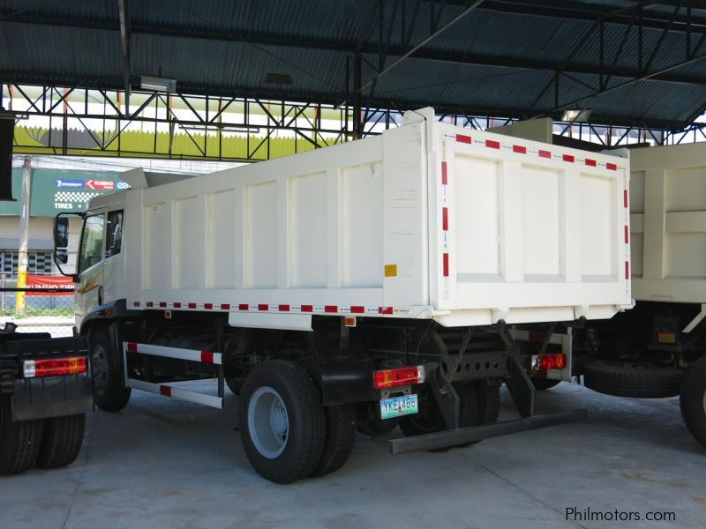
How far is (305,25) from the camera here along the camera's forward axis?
14.2 m

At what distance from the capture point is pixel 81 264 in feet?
32.4

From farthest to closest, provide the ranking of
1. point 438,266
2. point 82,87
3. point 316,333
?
point 82,87
point 316,333
point 438,266

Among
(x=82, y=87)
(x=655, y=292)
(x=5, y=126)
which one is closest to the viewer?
(x=655, y=292)

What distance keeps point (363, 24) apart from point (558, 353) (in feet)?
31.3

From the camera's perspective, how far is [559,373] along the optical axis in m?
6.81

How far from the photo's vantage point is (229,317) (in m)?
6.81

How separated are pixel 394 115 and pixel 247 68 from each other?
7080 millimetres

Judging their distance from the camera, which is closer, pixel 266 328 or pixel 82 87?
pixel 266 328

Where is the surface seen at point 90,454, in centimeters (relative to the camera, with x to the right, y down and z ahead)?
(-262, 190, 696)

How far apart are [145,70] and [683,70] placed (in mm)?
13202

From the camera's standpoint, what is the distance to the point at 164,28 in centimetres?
1412

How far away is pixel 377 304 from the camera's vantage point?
518 centimetres

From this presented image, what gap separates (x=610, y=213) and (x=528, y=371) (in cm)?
163

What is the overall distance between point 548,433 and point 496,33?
31.9 ft

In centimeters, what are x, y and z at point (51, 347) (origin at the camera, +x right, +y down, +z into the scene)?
(-267, 74, 618)

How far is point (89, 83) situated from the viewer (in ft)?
54.5

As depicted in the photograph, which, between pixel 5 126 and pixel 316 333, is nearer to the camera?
pixel 316 333

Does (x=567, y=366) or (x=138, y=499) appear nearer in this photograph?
(x=138, y=499)

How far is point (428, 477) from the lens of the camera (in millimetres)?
6133

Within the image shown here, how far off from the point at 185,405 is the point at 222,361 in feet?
10.5

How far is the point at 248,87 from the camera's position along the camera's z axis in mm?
17375

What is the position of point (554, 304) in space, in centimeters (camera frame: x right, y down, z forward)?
(166, 33, 575)
